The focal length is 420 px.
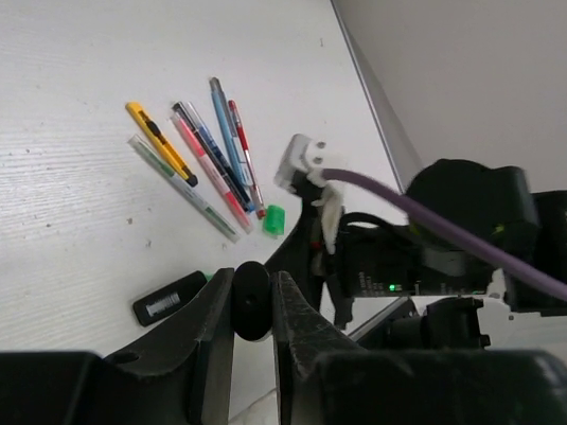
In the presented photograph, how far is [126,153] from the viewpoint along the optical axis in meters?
0.392

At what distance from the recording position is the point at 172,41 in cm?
48.3

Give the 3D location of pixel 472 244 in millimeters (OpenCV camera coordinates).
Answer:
(99, 17, 219)

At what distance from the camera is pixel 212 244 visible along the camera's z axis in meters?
0.434

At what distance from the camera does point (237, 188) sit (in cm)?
47.7

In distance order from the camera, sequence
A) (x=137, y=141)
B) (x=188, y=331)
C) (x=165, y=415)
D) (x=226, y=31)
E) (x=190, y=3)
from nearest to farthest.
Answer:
(x=165, y=415) < (x=188, y=331) < (x=137, y=141) < (x=190, y=3) < (x=226, y=31)

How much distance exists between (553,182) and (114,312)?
75.7cm

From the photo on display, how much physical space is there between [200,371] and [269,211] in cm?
43.6

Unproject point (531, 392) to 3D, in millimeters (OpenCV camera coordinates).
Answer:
(19, 14, 32)

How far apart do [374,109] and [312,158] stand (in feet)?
2.018

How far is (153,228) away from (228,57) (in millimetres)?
277

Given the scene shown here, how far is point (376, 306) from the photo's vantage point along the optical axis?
635mm

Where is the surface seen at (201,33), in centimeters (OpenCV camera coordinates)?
(-10.3, -22.4, 52.6)

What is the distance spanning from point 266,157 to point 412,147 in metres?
0.445

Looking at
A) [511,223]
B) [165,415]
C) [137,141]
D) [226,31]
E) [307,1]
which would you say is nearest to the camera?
[165,415]

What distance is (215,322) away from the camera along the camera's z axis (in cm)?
9.4

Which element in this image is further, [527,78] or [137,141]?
[527,78]

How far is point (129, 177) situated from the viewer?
0.387 m

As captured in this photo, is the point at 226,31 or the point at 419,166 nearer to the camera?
the point at 226,31

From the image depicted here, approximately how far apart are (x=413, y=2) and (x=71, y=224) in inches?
30.97

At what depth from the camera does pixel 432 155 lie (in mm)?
857

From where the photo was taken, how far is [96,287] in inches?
13.09

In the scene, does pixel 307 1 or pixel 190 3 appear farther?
pixel 307 1
